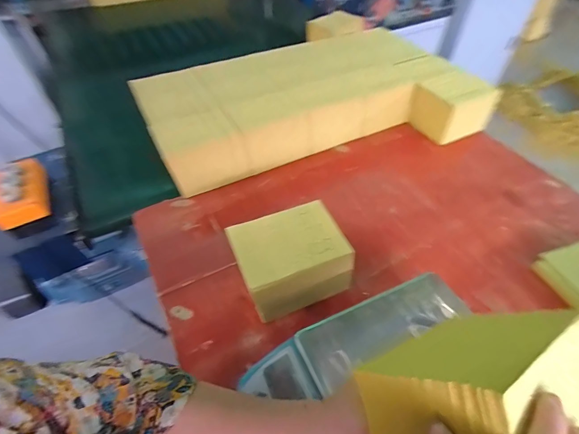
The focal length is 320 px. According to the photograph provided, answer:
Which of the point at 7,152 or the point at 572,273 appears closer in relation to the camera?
the point at 572,273

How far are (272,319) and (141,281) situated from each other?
0.923 m

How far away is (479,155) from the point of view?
79.4 centimetres

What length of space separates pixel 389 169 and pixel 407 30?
5.253ft

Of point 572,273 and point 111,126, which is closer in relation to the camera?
point 572,273

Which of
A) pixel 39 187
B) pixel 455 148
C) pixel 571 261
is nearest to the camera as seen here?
pixel 571 261

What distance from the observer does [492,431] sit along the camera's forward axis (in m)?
0.188

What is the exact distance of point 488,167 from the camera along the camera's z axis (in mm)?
767

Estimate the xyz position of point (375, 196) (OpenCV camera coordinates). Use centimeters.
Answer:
(19.0, -4.6, 70.5)

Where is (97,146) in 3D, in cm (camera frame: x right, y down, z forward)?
(-61.1, -22.4, 105.6)

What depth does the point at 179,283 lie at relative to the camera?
1.868 feet

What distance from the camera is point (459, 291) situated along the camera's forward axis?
56.1 cm

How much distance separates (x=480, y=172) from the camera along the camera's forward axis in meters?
0.759

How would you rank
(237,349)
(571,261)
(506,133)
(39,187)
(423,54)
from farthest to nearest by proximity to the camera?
(506,133) > (423,54) > (39,187) > (571,261) > (237,349)

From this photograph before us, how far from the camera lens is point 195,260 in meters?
0.601

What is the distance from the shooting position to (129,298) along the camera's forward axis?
1263 mm

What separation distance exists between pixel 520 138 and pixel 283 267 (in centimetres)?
242.4

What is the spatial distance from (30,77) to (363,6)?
1223 mm

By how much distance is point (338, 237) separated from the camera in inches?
19.19

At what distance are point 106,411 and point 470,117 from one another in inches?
35.92

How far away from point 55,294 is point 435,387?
1312 mm

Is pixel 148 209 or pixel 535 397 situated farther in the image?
pixel 148 209

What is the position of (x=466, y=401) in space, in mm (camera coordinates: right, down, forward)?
(112, 117, 199)
